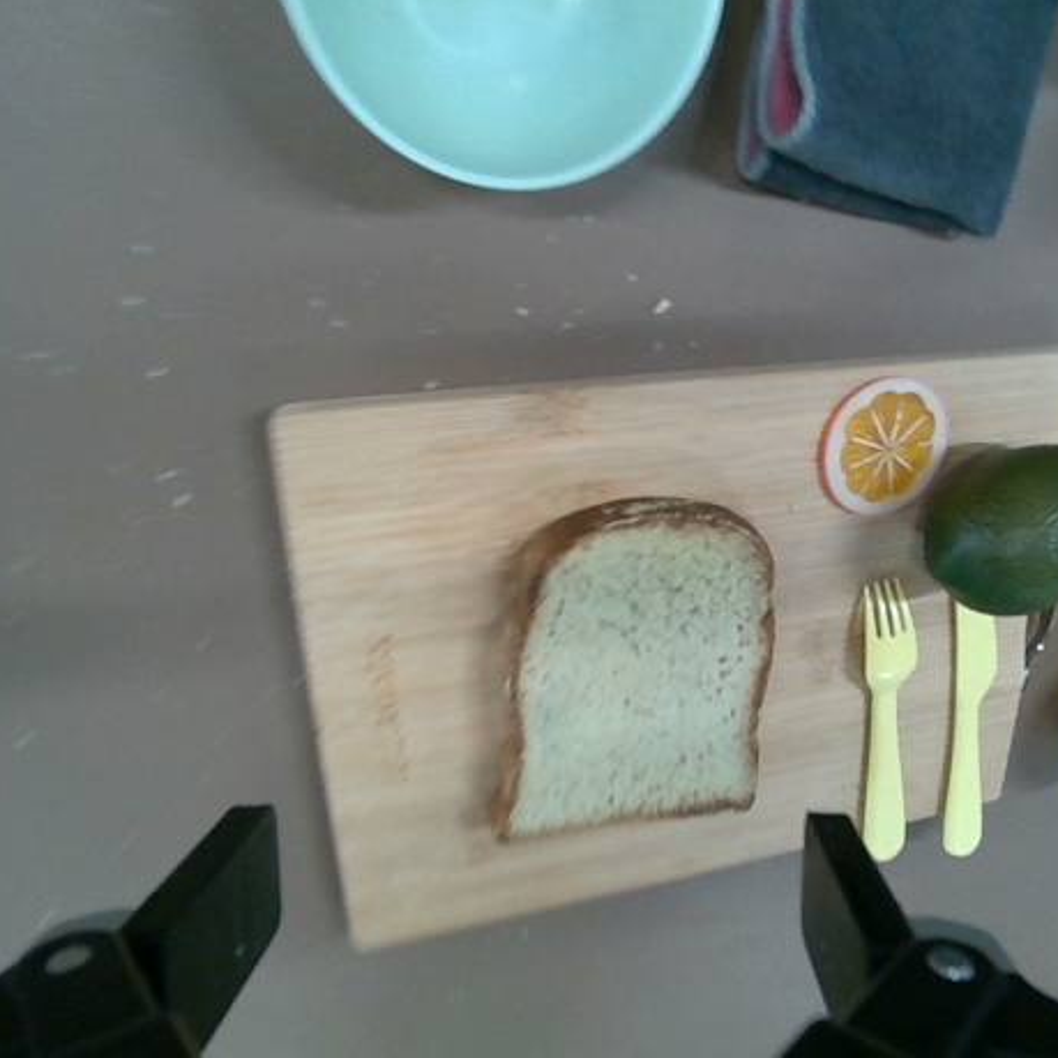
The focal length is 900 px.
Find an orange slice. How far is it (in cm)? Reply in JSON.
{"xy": [881, 457], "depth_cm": 36.2}
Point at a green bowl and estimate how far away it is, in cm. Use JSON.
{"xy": [505, 67], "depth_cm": 27.5}
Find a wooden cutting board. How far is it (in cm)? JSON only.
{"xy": [413, 492], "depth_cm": 31.7}
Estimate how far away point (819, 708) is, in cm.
40.7
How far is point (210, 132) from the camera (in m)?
0.27
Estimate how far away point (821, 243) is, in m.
0.34
